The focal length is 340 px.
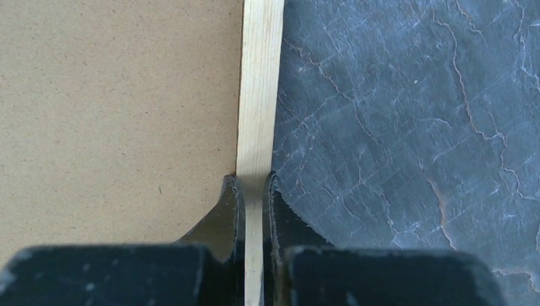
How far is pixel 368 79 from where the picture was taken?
0.155 meters

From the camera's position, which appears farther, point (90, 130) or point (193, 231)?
point (90, 130)

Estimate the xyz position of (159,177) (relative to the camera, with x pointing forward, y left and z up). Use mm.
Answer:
(155, 52, -11)

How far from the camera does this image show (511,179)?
0.610 feet

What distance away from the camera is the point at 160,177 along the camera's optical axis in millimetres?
155

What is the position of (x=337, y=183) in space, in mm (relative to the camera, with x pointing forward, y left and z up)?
(174, -34, -16)

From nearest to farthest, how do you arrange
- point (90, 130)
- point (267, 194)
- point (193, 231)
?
1. point (193, 231)
2. point (267, 194)
3. point (90, 130)

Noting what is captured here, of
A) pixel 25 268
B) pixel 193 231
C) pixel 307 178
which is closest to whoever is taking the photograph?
pixel 25 268

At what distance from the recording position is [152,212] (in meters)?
0.161

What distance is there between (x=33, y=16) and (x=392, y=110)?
158 millimetres

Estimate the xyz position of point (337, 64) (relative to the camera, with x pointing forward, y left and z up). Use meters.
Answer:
(0.151, -0.030, 0.040)

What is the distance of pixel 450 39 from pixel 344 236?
0.364 ft

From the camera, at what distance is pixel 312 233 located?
0.276 ft

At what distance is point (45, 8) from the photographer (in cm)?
12.3

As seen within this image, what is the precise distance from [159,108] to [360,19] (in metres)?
0.095

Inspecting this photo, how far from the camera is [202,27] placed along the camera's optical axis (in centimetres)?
13.3

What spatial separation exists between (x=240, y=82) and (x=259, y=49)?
15 mm

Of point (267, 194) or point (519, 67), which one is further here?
point (519, 67)

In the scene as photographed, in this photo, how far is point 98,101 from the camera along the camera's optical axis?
13.8 cm

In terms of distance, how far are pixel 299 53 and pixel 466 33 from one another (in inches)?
3.04

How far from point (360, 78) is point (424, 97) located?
34mm

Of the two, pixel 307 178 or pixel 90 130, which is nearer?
pixel 90 130

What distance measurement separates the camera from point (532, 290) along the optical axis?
0.219m
